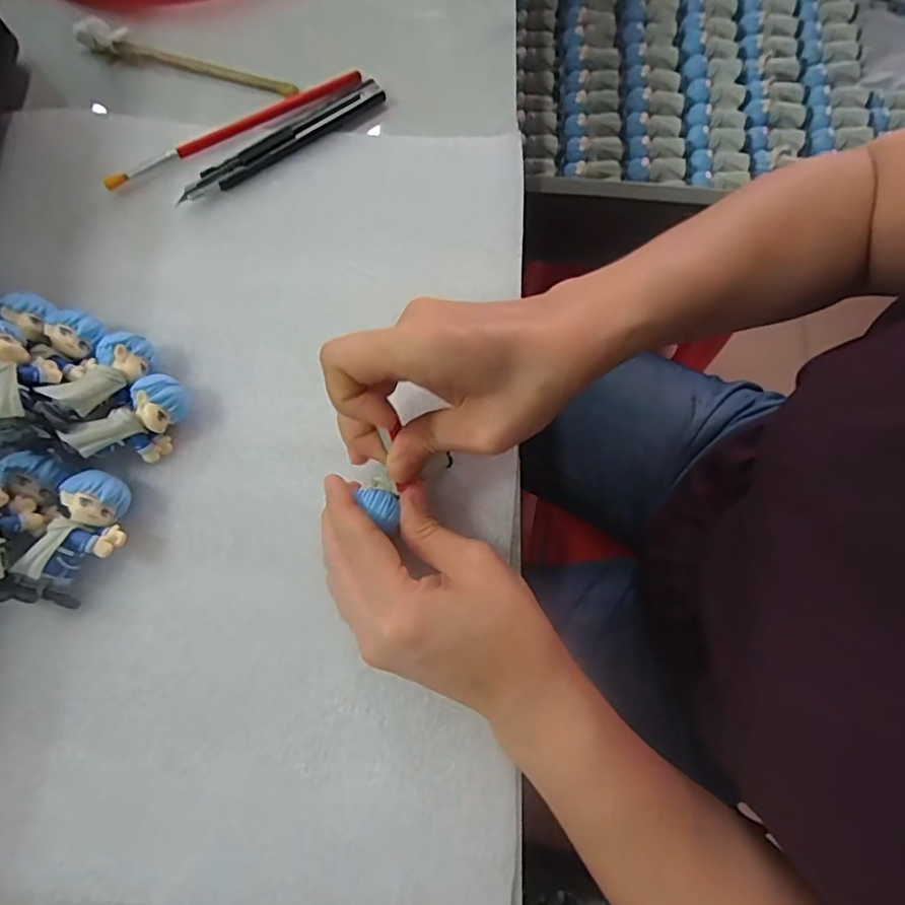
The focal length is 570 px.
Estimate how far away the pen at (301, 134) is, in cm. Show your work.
Edge pixels: (218, 184), (381, 88)
Real size across the view ≈ 11.3 cm
Apparent size = √((381 − 218)² + (184 − 88)²) = 189 px
Distance from the camera = focal length × real size / apparent size = 570 × 11.3 / 189 = 34.1 cm
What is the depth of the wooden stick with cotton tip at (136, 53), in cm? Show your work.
Edge pixels: (74, 24), (288, 97)
Real size across the view ≈ 14.0 cm
Apparent size = √((288 − 74)² + (97 − 24)²) = 226 px
Distance from the camera = focal length × real size / apparent size = 570 × 14.0 / 226 = 35.3 cm
